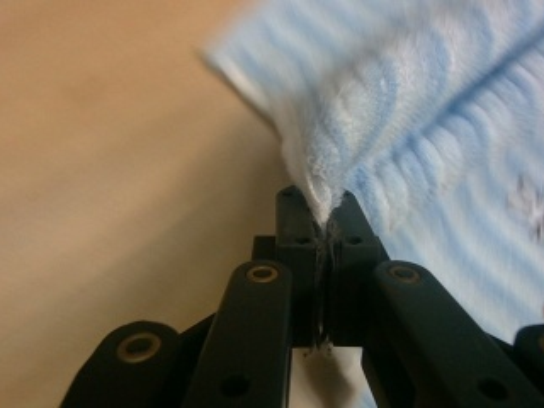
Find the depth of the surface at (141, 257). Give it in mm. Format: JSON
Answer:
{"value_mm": 141}
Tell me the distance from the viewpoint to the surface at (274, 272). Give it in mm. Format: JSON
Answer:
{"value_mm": 75}
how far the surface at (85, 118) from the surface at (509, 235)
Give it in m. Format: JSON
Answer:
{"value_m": 0.189}
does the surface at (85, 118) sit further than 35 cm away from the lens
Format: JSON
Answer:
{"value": false}
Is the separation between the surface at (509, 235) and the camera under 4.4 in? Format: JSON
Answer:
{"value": false}
